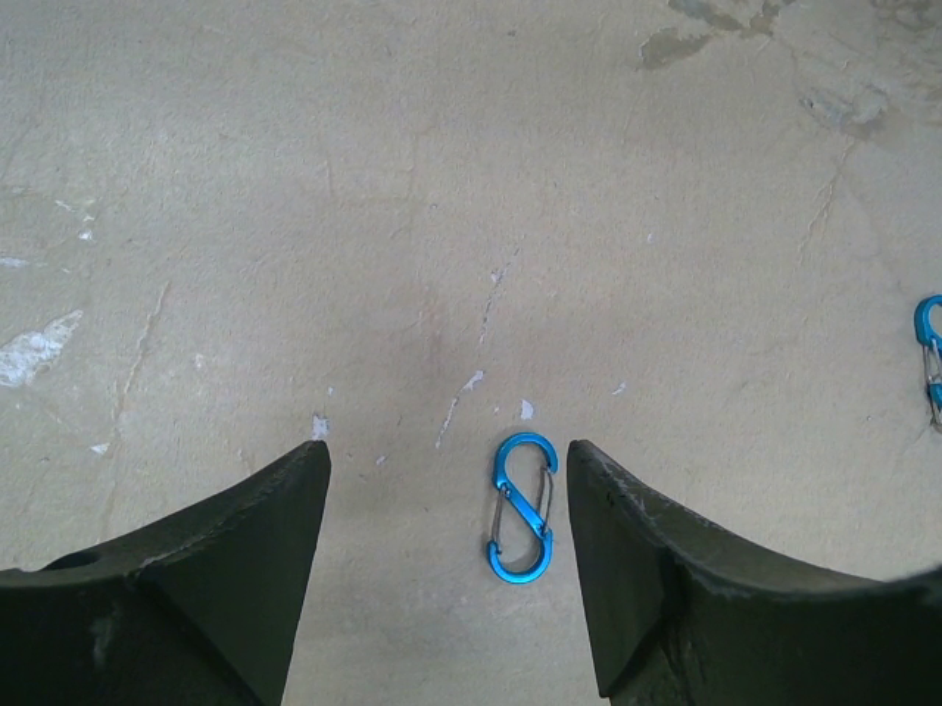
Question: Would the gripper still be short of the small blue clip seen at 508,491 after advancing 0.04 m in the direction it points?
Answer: no

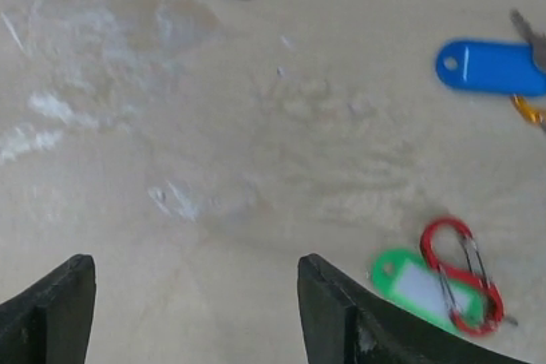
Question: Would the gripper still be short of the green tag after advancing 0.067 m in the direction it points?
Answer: no

